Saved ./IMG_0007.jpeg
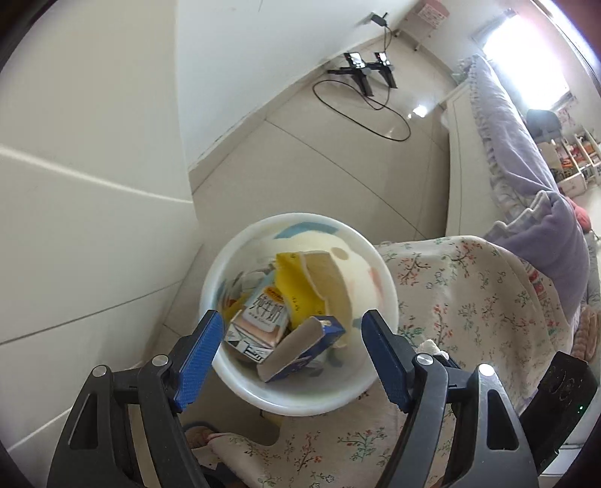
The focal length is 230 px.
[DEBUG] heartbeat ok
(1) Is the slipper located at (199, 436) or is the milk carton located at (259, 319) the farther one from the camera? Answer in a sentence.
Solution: Between the slipper located at (199, 436) and the milk carton located at (259, 319), the more distant from the lens is the slipper.
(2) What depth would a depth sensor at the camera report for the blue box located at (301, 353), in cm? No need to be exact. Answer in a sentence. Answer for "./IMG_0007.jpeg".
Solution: The distance from the camera to the blue box located at (301, 353) comes out to 21cm.
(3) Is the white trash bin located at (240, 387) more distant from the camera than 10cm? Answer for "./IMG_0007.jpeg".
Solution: Yes.
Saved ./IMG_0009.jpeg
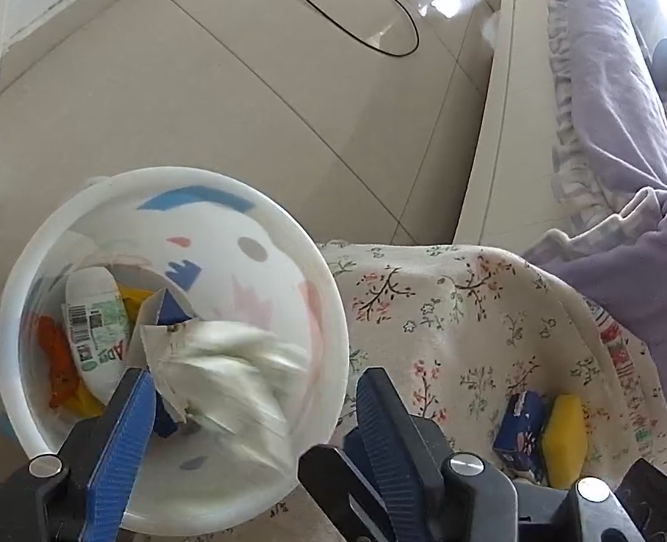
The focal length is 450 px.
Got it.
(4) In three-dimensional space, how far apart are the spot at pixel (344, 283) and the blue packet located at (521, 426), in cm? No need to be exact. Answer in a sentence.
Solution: The 3D distance between the spot at pixel (344, 283) and the blue packet located at (521, 426) comes to 21cm.
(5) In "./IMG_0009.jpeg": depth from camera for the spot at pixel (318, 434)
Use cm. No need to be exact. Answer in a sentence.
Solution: The spot at pixel (318, 434) appears at a camera distance of 25cm.
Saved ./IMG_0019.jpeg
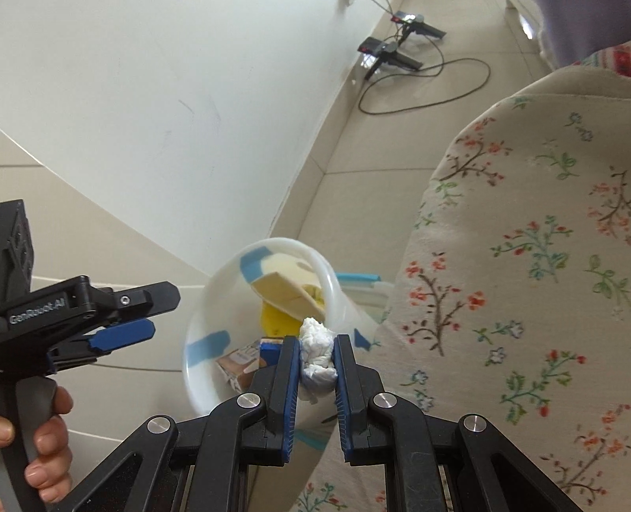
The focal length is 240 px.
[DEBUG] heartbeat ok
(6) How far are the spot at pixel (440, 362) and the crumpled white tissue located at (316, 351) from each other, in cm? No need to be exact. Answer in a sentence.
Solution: The distance from the spot at pixel (440, 362) to the crumpled white tissue located at (316, 351) is 10cm.
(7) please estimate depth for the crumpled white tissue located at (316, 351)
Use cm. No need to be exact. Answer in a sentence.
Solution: The estimated depth of the crumpled white tissue located at (316, 351) from the camera is 11cm.
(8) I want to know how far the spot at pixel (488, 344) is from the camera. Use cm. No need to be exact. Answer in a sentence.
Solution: The camera is separated from the spot at pixel (488, 344) by 14cm.
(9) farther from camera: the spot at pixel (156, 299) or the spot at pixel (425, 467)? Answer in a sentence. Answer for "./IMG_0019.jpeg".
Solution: Measured from the camera, the farther of the spot at pixel (156, 299) and the spot at pixel (425, 467) is the spot at pixel (156, 299).
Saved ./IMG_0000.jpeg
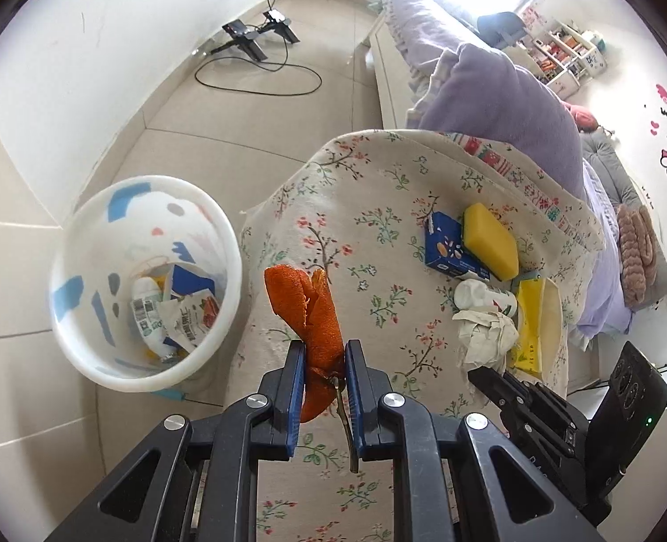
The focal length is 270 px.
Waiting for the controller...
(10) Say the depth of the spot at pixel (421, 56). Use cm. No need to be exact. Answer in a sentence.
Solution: The z-distance from the camera to the spot at pixel (421, 56) is 43cm.
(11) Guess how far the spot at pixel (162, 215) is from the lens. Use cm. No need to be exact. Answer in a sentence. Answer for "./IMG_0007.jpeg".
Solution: The depth of the spot at pixel (162, 215) is 21cm.
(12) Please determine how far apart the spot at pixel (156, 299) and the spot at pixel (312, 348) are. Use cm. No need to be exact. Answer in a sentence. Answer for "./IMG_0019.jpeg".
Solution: From the spot at pixel (156, 299) to the spot at pixel (312, 348) it is 11cm.
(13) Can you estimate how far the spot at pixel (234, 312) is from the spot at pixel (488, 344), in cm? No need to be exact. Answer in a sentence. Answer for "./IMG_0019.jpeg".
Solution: Measured point to point, the spot at pixel (488, 344) and the spot at pixel (234, 312) are 29cm apart.
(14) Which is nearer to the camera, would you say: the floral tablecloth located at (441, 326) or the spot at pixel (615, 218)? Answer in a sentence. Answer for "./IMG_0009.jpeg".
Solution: Of the floral tablecloth located at (441, 326) and the spot at pixel (615, 218), the camera is closer to the floral tablecloth located at (441, 326).
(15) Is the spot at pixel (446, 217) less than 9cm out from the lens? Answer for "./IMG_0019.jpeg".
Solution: No.
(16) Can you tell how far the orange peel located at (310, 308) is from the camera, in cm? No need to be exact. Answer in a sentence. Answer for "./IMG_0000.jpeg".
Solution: The distance between the lens and the orange peel located at (310, 308) is 12cm.
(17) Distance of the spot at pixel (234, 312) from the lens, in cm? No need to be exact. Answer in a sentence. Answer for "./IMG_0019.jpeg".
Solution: From where the picture was taken, the spot at pixel (234, 312) is about 33cm away.
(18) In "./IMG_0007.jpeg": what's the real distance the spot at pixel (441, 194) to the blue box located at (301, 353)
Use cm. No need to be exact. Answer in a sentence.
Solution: The distance separating the spot at pixel (441, 194) and the blue box located at (301, 353) is roughly 93cm.
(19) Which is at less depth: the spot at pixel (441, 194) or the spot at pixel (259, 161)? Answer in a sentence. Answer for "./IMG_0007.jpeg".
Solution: The spot at pixel (441, 194) and the spot at pixel (259, 161) differ in depth, and the closer of them is the spot at pixel (259, 161).
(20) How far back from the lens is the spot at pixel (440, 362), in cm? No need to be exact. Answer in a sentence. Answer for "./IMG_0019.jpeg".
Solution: From where the picture was taken, the spot at pixel (440, 362) is about 15cm away.
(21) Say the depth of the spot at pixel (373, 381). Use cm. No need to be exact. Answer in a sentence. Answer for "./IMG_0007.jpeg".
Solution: In camera coordinates, the spot at pixel (373, 381) has a depth of 19cm.
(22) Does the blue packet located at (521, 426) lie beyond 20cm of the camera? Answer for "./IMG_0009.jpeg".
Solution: Yes.
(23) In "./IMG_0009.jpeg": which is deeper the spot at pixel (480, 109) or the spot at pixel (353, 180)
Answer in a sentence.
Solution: Measured from the camera, the farther of the spot at pixel (480, 109) and the spot at pixel (353, 180) is the spot at pixel (480, 109).
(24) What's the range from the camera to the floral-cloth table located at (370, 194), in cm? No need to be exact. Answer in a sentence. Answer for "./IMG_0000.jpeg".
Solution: From the look of it, the floral-cloth table located at (370, 194) is 28cm from the camera.
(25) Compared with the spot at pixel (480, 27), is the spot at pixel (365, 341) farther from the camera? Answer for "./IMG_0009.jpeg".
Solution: No.
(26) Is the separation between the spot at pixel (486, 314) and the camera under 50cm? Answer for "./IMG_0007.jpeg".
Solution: Yes.
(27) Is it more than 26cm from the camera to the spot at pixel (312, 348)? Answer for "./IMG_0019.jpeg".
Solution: No.
